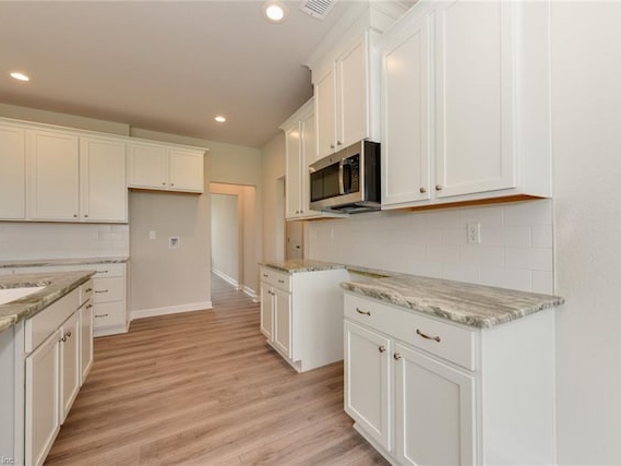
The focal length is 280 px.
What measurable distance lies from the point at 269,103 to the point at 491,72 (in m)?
2.61

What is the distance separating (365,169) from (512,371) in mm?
1315

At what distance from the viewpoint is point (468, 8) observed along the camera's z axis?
1343 mm

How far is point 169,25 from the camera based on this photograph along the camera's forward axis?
7.00 ft

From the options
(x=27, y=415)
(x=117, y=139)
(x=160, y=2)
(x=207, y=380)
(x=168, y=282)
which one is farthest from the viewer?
(x=168, y=282)

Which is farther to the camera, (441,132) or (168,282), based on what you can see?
(168,282)

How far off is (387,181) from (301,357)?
162 centimetres

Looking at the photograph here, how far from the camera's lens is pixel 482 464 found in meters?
0.99

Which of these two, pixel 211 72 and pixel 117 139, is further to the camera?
pixel 117 139

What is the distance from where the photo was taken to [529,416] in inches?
46.2

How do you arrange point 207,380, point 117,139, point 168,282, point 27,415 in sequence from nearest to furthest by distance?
point 27,415 < point 207,380 < point 117,139 < point 168,282

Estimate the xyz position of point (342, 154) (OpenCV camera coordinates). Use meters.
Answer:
(0.24, -0.58, 2.08)

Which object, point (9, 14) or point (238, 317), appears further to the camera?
point (238, 317)

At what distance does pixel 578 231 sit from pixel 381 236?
129 cm

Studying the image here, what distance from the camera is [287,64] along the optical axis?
103 inches

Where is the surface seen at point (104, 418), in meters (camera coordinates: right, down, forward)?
(-1.32, 1.20, 1.90)

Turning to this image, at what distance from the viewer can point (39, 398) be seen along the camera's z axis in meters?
1.39

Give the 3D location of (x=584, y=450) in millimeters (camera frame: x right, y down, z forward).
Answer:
(1219, 965, 1194)

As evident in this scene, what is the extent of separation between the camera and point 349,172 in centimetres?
200

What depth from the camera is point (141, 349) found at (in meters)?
3.02

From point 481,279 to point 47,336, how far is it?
2291 mm

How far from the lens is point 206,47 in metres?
2.37

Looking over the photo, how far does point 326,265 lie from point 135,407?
173cm
